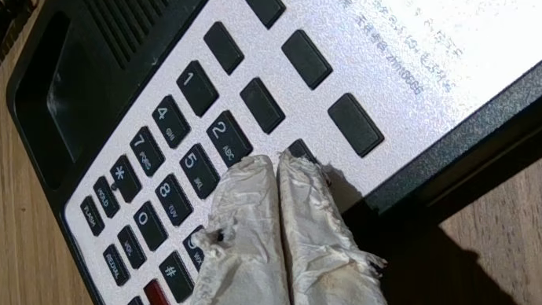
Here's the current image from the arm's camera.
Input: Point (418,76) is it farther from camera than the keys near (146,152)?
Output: no
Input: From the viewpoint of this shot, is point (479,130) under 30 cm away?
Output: yes
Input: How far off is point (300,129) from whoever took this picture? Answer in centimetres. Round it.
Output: 14 cm
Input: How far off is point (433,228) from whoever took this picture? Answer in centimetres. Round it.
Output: 16 cm
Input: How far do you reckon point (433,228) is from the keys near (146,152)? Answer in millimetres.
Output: 100 mm
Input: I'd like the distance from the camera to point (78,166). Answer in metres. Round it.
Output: 0.20 m
